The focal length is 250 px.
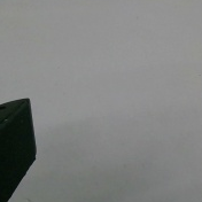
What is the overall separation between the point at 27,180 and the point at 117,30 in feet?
0.450

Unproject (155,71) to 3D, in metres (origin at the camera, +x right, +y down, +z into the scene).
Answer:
(0.042, -0.022, 0.186)

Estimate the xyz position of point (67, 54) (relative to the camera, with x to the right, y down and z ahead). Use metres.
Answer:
(-0.024, -0.034, 0.190)

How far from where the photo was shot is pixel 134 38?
8.14 inches

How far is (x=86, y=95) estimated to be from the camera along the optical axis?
0.168 metres

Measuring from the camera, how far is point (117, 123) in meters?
0.157

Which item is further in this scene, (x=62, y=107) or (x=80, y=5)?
(x=80, y=5)

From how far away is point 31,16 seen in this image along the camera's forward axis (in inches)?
8.35

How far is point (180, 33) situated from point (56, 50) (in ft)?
0.354

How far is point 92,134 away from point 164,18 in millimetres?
138

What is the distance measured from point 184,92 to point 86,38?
87mm

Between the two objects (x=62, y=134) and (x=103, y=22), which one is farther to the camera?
(x=103, y=22)

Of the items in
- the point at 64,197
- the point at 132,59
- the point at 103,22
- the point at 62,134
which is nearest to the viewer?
the point at 64,197

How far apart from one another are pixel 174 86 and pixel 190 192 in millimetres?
77

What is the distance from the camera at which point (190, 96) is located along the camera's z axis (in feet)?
0.570

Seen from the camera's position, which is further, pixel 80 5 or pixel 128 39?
pixel 80 5

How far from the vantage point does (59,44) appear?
0.642ft

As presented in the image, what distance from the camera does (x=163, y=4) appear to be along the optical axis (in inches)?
9.49

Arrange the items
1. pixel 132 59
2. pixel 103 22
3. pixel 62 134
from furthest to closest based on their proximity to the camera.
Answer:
pixel 103 22, pixel 132 59, pixel 62 134

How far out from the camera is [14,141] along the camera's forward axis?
0.083 metres

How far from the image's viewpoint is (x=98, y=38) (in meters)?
0.203

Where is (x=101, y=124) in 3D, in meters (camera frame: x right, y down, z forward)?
(0.001, 0.015, 0.156)

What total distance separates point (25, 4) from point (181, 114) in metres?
0.159
